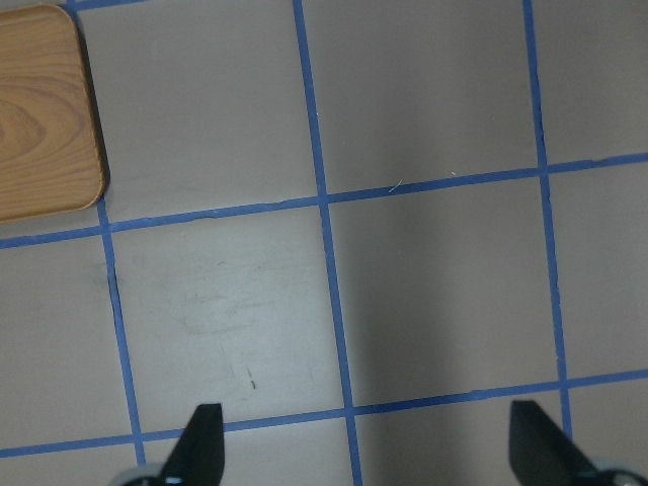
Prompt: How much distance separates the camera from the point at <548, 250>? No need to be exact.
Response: 51 cm

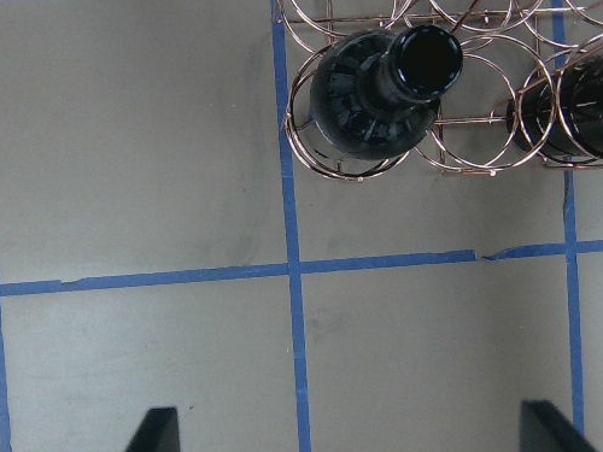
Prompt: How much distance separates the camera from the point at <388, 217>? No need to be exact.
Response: 47 cm

